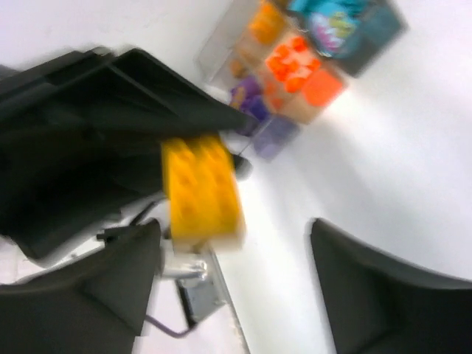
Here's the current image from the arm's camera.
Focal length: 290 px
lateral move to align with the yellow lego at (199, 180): Left 0.016 m.
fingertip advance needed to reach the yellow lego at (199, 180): 0.007 m.
